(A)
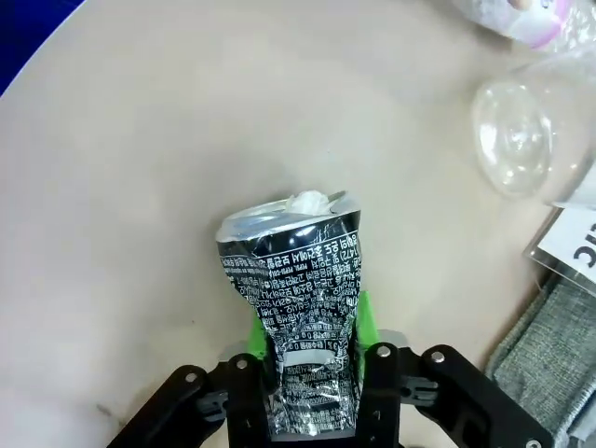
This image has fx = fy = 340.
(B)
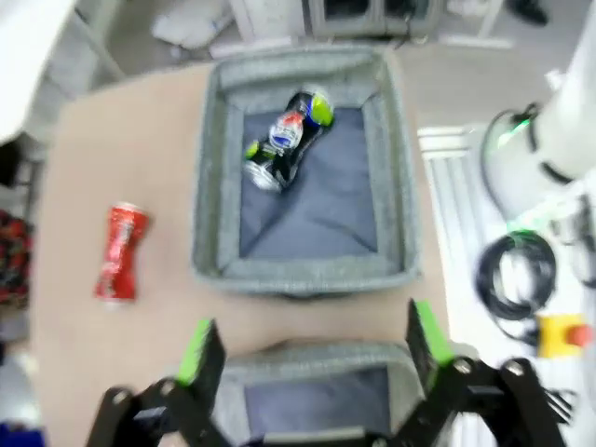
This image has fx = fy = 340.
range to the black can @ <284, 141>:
0.38 m
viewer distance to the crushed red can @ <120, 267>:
0.36 m
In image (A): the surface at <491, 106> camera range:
0.17 m
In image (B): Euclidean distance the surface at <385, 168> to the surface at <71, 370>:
0.51 m
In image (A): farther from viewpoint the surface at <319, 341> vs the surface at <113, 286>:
The surface at <113, 286>
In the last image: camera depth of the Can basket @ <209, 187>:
0.37 m
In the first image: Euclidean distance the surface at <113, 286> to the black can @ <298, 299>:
0.10 m
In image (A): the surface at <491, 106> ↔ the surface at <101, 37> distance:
0.22 m
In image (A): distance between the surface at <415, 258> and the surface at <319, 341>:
0.09 m
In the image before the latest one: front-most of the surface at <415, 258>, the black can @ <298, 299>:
The black can @ <298, 299>
